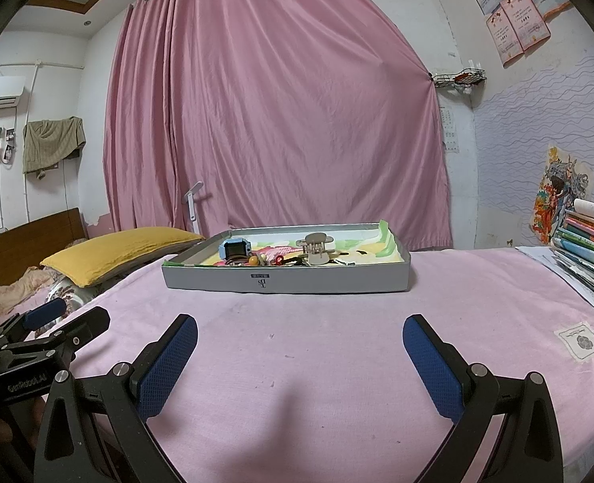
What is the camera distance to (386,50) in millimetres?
977

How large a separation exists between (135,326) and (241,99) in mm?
1406

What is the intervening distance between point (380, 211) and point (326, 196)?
0.308 m

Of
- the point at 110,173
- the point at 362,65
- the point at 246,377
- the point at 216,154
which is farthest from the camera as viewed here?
the point at 110,173

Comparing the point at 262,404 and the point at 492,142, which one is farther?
the point at 492,142

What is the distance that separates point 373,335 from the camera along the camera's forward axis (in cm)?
20.8

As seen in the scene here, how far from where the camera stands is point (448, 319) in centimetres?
20.6

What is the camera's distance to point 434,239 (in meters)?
1.239

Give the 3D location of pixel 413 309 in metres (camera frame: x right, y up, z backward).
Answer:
(0.125, -0.072, -0.236)

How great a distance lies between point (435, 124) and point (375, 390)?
4.517ft

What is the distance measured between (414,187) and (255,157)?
2.977 ft

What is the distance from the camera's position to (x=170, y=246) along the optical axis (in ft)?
2.785

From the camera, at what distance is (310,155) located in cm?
129.0

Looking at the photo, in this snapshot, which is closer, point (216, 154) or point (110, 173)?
point (216, 154)

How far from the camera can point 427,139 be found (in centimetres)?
110.0

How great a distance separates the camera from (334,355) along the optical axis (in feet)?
0.618

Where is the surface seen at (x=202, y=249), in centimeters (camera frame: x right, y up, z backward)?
(-18.3, -1.5, -45.4)

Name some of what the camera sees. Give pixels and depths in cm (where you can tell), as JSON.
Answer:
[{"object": "yellow pillow", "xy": [121, 249], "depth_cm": 63.9}, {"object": "light blue smartwatch", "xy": [234, 249], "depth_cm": 41.1}, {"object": "shallow grey box", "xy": [288, 285], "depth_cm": 29.3}, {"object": "orange bead", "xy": [253, 260]}, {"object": "white fabric label", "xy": [579, 341]}]
